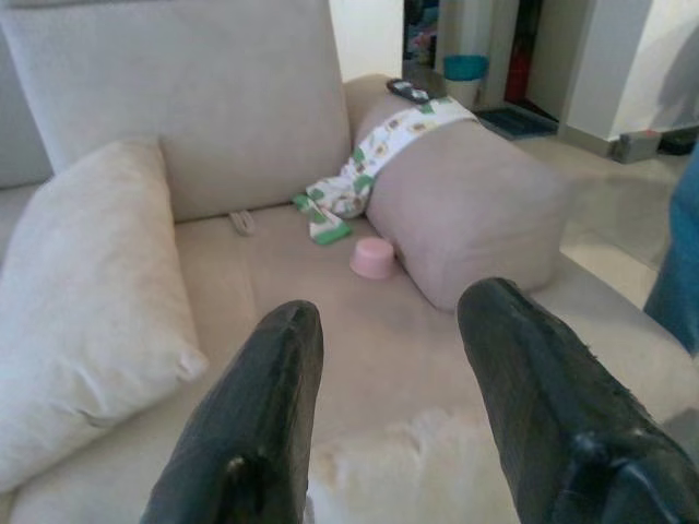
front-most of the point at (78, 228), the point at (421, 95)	The point at (78, 228)
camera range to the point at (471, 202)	25.6 inches
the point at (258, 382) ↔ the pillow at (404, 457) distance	13.1 inches
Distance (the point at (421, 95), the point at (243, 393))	37.6 inches
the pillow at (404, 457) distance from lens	14.3 inches
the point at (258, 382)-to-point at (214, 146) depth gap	32.1 inches
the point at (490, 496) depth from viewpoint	14.5 inches
